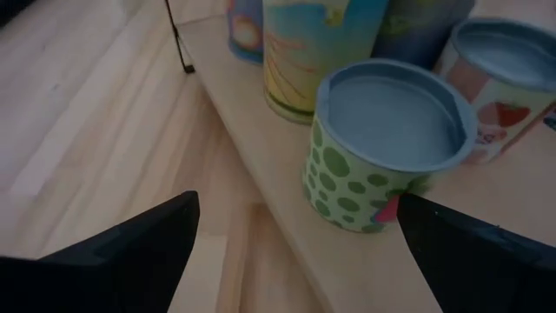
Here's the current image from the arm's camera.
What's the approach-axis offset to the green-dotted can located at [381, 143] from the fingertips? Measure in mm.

That'd be 9 mm.

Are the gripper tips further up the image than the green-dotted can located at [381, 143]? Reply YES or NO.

NO.

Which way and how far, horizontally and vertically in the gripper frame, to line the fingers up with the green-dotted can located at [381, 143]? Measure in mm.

Shift 30 mm to the right and 24 mm up.

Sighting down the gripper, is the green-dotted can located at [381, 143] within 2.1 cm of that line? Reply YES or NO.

NO

